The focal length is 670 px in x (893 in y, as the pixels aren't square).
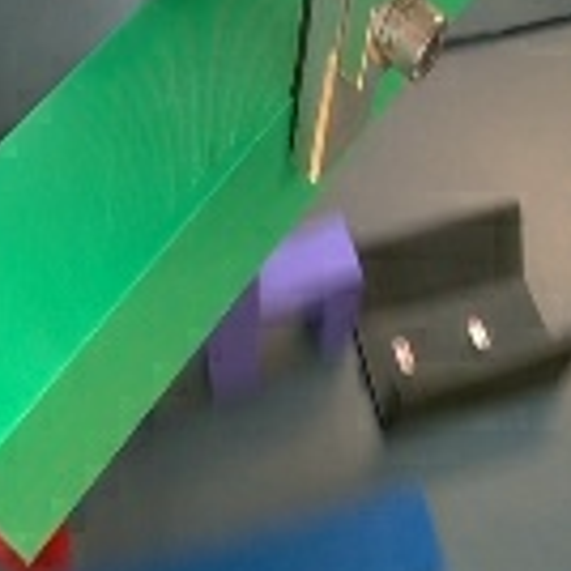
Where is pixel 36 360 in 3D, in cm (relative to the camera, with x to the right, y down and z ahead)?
(-4.5, 1.0, 11.7)

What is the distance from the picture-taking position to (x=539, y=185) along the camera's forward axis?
1.679 ft

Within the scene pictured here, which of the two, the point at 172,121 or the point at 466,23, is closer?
the point at 172,121

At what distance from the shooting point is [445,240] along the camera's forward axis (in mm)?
450

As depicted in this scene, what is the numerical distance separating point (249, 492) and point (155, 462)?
5.8cm

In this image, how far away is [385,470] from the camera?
419mm

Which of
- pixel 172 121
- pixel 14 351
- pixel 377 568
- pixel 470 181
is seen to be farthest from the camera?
pixel 470 181

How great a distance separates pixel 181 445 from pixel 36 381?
0.307 metres

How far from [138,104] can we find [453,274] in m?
0.348

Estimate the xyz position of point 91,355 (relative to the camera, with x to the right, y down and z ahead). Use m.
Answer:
(-0.036, 0.010, 0.122)

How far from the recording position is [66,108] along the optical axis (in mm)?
138

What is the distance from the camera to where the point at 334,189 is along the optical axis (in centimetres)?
50.0

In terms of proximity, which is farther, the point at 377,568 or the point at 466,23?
the point at 466,23

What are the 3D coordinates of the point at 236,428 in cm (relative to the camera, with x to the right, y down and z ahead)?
(-3.1, 6.6, 42.3)

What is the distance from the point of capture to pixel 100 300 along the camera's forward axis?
0.122m

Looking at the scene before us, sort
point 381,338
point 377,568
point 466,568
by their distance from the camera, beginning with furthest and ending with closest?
point 381,338 > point 466,568 > point 377,568

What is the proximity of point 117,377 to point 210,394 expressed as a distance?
0.982 ft

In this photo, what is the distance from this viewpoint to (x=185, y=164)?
0.135m

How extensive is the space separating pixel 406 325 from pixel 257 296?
0.399 feet

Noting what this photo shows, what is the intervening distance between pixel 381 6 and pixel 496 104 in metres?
0.452

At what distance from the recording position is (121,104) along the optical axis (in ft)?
0.459

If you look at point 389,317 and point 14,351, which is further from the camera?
point 389,317

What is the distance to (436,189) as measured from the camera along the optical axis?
1.657 ft
